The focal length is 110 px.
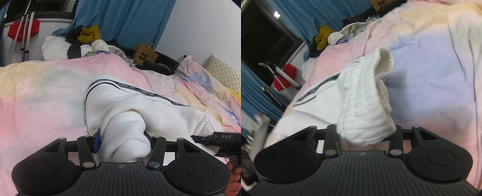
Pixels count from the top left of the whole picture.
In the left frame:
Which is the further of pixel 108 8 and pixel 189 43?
pixel 189 43

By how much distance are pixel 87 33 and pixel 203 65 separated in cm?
150.3

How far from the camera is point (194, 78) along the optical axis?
2.912ft

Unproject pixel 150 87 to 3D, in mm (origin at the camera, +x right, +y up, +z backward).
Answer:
(110, 68, -422)

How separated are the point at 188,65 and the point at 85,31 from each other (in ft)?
3.588

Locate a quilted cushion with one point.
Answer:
(221, 72)

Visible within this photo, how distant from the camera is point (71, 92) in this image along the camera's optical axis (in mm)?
263

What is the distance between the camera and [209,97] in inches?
26.30

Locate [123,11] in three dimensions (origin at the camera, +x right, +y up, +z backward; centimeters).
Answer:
(2.5, 131.3, -119.8)

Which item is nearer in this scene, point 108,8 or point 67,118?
point 67,118

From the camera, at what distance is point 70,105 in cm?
23.1

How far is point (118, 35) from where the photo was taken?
1.434 metres

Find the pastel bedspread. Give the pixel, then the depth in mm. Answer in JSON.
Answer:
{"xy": [37, 98], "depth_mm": 218}

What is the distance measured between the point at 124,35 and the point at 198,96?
135.2cm

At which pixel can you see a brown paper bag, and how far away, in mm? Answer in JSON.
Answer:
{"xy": [145, 54], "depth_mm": 1549}

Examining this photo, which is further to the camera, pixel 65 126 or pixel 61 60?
pixel 61 60

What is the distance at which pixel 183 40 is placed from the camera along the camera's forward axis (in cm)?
138.7

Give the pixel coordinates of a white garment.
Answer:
[135,108]

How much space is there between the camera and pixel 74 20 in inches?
35.65

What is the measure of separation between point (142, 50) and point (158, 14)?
2.655 ft

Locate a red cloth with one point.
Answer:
(22, 30)

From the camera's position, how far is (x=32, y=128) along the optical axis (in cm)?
15.5
